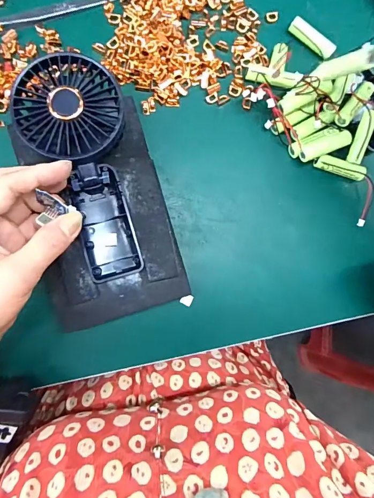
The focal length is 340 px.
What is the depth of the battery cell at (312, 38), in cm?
33.2
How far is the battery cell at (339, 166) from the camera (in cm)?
33.8
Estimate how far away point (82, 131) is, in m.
0.27
